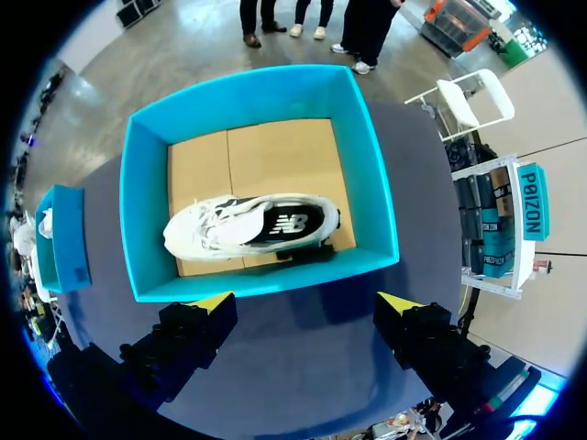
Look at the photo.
**Question:** What's the range from the camera to point (231, 158)? (in inches) Roughly is fine. Say it as you would aloud.
**Answer:** thirteen inches

**Question:** how far away is point (298, 280) from the camera in this shot
(in inches) Roughly is fine. Say it as you would aloud.
**Answer:** eight inches

**Question:** Can you tell how far point (428, 270) is from the camera? (in inches) Roughly is fine. Say it as you would aloud.
**Answer:** fifteen inches

**Question:** Depth reading at point (334, 254)? (in inches) Roughly is fine. Say it as you would aloud.
**Answer:** thirteen inches

**Question:** If I'm looking through this camera, how far away is point (462, 170)? (in inches) Roughly is fine. Say it as you would aloud.
**Answer:** thirty-eight inches

**Question:** What's the depth to point (405, 278)? (in inches) Roughly is fine. Say it as you would aloud.
**Answer:** fifteen inches

**Question:** the camera and point (258, 240) less than 15 inches apart? Reply YES or NO.
**Answer:** YES

**Question:** If I drew a straight line from point (405, 278) to point (258, 240), how long would it be? (in inches) Roughly is fine. Say it as you would aloud.
**Answer:** thirteen inches

